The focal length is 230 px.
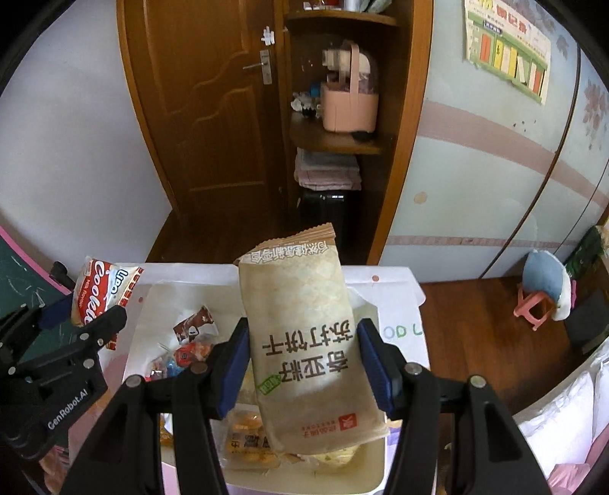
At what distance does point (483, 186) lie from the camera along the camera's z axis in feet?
2.075

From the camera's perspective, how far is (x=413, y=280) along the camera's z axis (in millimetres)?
399

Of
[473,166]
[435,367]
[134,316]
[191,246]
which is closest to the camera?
[134,316]

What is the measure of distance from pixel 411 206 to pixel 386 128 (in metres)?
0.287

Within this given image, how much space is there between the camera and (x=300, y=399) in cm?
9.2

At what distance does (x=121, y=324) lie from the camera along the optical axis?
0.409ft

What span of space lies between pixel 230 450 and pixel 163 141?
1505 mm

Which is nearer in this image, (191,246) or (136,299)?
(136,299)

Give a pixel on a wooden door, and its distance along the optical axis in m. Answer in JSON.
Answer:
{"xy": [198, 114], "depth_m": 0.982}

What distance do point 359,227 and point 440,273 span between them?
0.524 metres

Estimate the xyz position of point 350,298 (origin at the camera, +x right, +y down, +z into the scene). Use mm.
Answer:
(59, 48, 301)

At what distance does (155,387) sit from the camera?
6.2 centimetres

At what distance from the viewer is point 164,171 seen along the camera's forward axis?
4.066 ft

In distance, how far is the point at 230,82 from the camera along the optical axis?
860 mm

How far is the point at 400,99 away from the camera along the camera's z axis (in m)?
0.453

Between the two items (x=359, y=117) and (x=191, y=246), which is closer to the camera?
(x=359, y=117)

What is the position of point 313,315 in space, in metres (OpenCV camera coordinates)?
(0.004, 0.025, 0.107)

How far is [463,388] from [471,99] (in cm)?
72.8

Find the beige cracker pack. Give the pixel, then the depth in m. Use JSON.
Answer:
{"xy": [308, 343], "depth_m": 0.102}
